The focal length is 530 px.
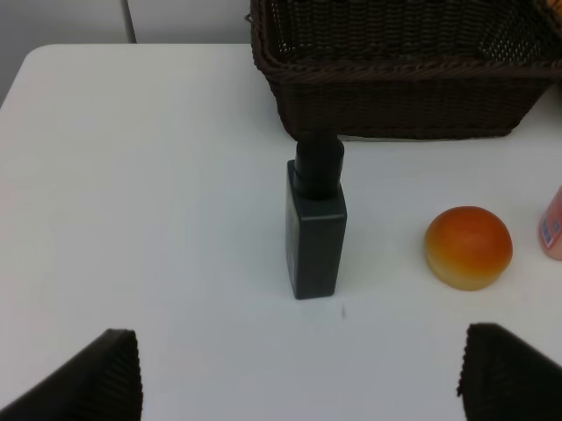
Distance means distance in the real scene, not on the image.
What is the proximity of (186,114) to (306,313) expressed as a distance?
11.02 inches

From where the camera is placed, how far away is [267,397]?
384 mm

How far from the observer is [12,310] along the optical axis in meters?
0.422

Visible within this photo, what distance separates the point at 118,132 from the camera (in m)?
0.568

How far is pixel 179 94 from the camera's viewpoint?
615mm

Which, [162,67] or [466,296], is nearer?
[466,296]

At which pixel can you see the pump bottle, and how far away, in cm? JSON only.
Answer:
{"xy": [316, 238], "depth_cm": 35.8}

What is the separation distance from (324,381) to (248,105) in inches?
13.08

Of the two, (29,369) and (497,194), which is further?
(497,194)

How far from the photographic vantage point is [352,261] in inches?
18.25

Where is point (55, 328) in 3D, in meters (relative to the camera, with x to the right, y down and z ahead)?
(-0.177, 0.088, 0.414)

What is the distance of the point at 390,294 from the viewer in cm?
44.3

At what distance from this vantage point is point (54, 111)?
23.06 inches

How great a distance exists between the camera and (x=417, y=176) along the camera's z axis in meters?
0.535

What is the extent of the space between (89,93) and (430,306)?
43.8cm

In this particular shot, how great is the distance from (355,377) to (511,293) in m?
0.156

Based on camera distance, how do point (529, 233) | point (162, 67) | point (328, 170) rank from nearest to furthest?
point (328, 170)
point (529, 233)
point (162, 67)

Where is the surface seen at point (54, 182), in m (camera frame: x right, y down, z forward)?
(-0.222, -0.030, 0.515)
